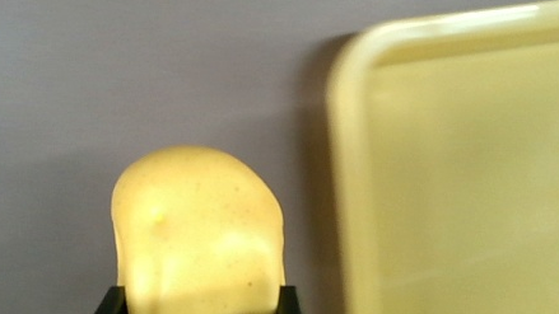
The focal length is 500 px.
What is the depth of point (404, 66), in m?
0.28
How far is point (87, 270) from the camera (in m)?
0.27
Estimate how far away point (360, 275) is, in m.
0.28
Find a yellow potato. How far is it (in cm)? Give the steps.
Location: (198, 221)
Endpoints: (127, 298), (282, 284)
Size in pixels = sqrt((282 - 127)^2 + (298 - 284)^2) = 156 px
True size ≈ 4.5 cm
Distance from the camera = focal length * true size / size in pixels = 500 * 4.5 / 156 = 14.4 cm
